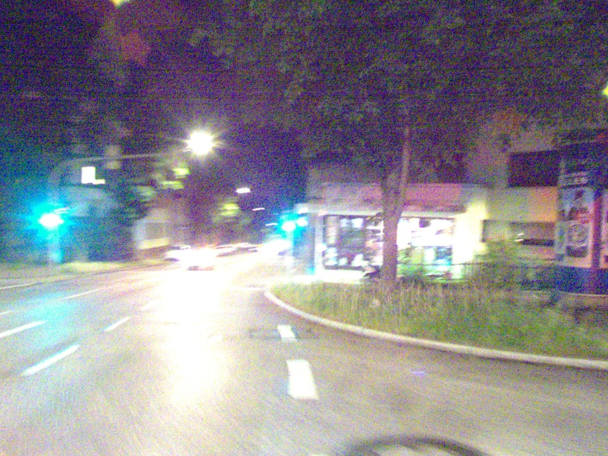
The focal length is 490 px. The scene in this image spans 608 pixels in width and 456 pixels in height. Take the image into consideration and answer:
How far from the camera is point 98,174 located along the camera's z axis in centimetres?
3245

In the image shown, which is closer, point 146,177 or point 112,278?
point 112,278

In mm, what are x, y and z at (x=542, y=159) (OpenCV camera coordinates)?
(10446, -2918, 21571)

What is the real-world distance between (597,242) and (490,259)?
5.82 metres

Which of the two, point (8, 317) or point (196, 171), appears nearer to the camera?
point (8, 317)

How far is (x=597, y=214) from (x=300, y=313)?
7.28m

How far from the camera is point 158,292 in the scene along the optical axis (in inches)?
648

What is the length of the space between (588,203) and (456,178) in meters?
20.5

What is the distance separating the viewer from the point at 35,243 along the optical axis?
30089 millimetres

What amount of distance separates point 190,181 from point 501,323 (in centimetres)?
6100

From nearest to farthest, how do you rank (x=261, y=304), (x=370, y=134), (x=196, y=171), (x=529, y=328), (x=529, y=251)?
(x=529, y=328) < (x=370, y=134) < (x=261, y=304) < (x=529, y=251) < (x=196, y=171)

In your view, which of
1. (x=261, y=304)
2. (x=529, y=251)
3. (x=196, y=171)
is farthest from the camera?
(x=196, y=171)

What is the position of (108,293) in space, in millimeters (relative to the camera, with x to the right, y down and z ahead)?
(-6471, 2108, 15884)

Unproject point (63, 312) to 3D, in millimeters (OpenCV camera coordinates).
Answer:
(-5621, 1906, 11199)

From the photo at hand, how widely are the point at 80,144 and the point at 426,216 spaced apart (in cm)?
1942

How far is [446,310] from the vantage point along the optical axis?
349 inches

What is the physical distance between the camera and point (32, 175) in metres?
24.6

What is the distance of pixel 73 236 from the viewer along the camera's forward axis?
30206mm

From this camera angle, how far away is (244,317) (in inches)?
427

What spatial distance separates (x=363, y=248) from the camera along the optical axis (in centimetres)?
1937

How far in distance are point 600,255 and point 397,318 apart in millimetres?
6007

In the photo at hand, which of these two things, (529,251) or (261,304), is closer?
(261,304)

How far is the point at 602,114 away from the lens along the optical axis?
8647 millimetres
